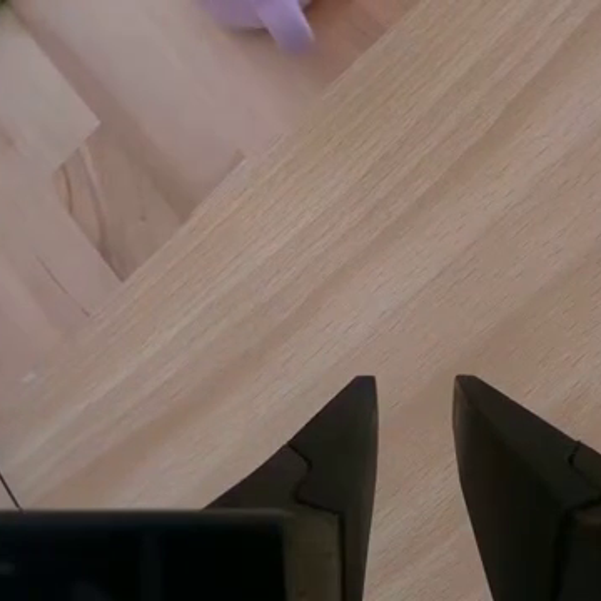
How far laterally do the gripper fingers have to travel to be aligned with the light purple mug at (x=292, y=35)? 51 mm left
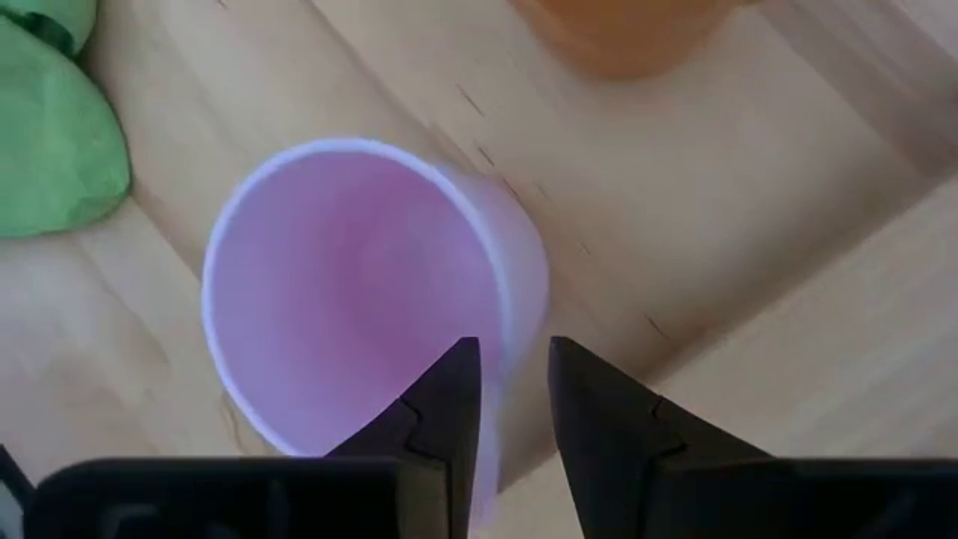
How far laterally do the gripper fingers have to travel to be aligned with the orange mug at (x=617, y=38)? 40 mm right
